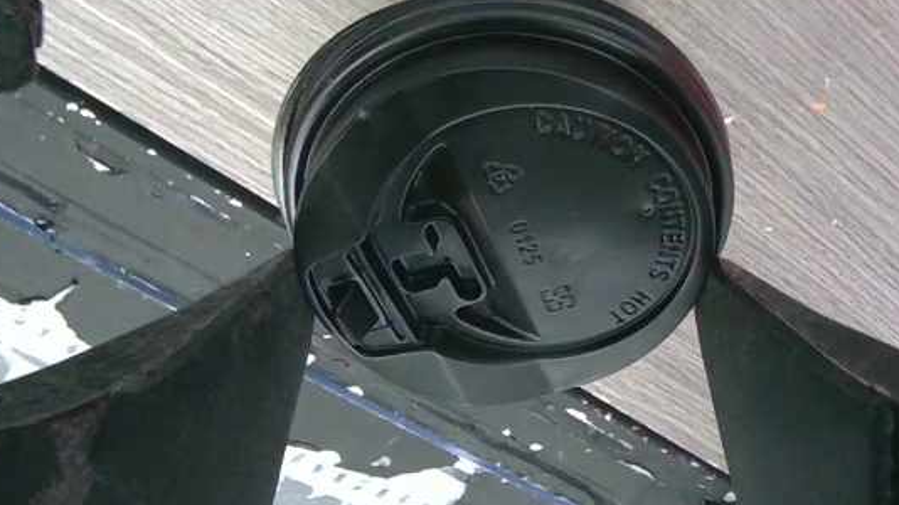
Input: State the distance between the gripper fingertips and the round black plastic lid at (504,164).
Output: About 32 mm from the round black plastic lid at (504,164).
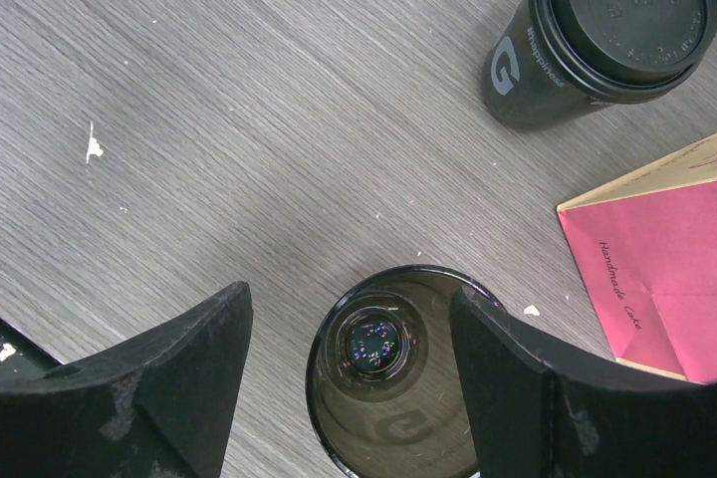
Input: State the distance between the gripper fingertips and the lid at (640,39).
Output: About 171 mm from the lid at (640,39).
